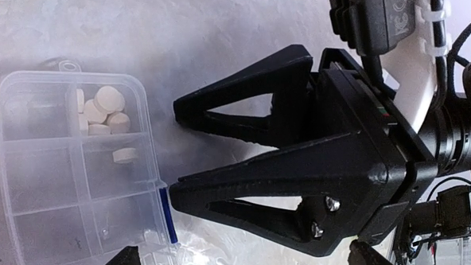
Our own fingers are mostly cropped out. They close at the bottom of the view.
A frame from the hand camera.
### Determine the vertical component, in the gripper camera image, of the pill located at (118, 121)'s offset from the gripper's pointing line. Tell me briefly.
Move 1.2 inches up.

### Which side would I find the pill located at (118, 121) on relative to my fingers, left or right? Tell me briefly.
Confirmed: left.

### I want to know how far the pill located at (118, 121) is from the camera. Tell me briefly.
5.1 inches or so.

